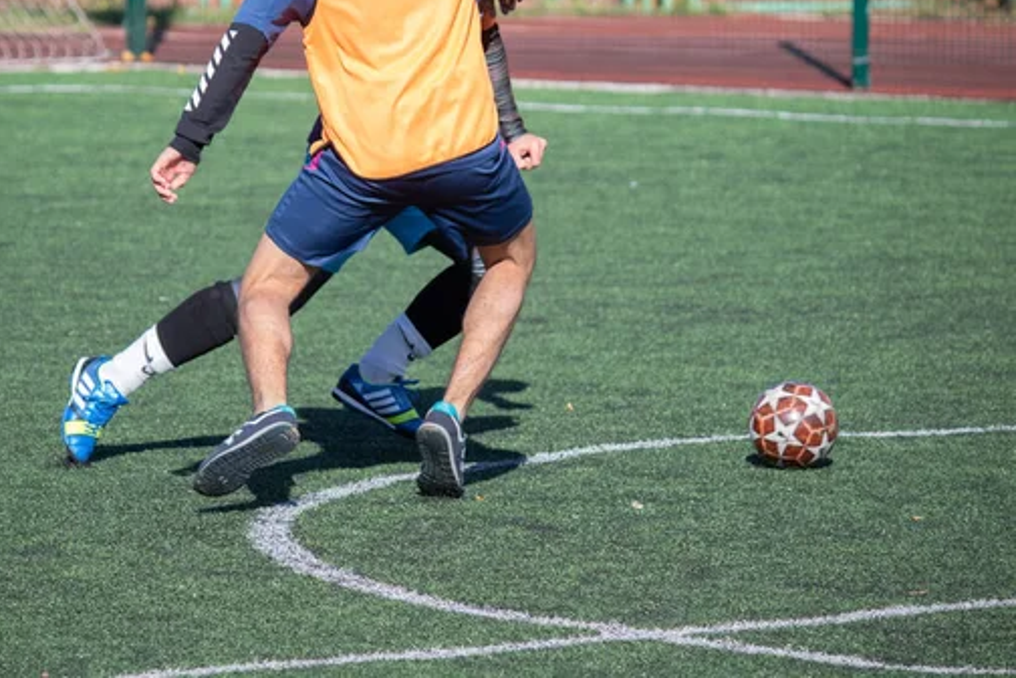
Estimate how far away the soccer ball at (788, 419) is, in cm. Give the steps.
Endpoints: (748, 424), (839, 424)
Actual size ≈ 28.1 cm
Size in the image = 839 - 748 = 91 px
Focal length ≈ 3870 px
Distance = focal length * actual size / size in the image = 3870 * 28.1 / 91 = 1195.0 cm
